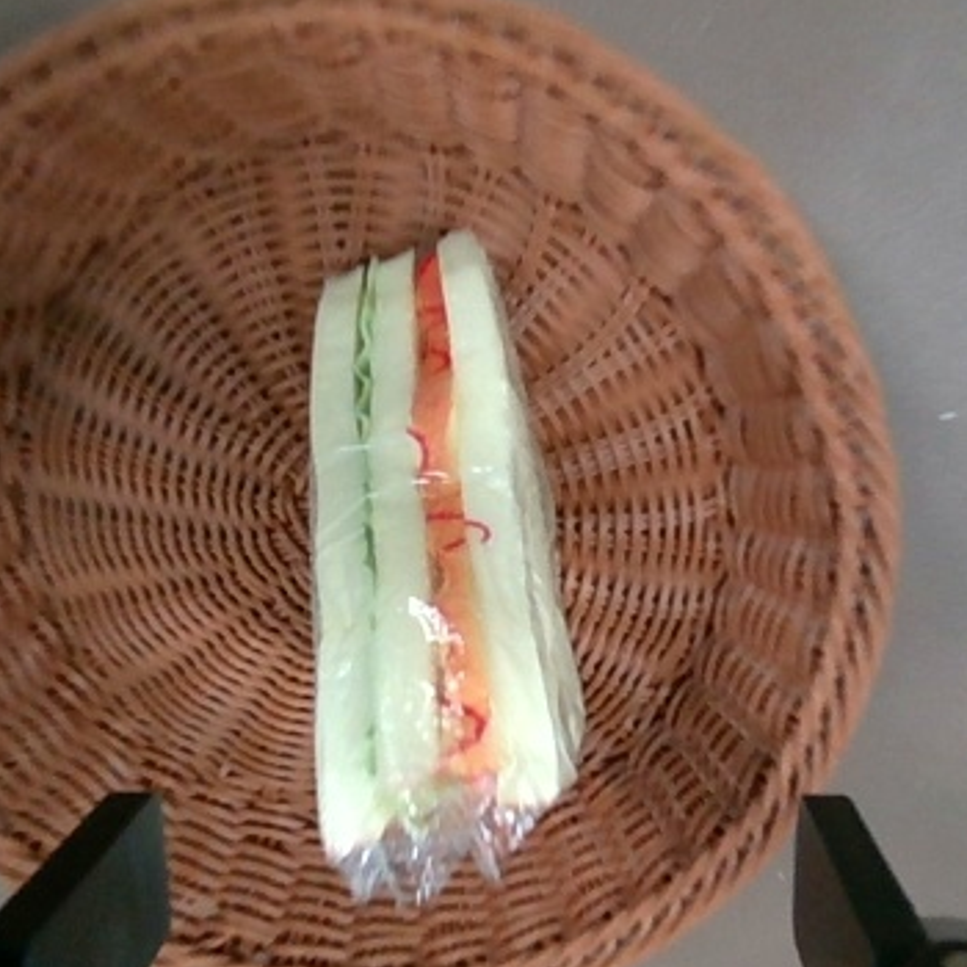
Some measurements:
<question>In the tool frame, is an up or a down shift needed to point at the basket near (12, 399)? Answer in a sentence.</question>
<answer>Shift up.</answer>
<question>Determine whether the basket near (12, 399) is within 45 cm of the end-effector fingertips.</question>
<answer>yes</answer>
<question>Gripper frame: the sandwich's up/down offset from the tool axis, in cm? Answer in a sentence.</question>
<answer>Nudge it 1.8 cm up.</answer>
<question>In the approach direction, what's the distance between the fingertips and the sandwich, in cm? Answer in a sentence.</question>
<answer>The sandwich is 8.0 cm ahead.</answer>
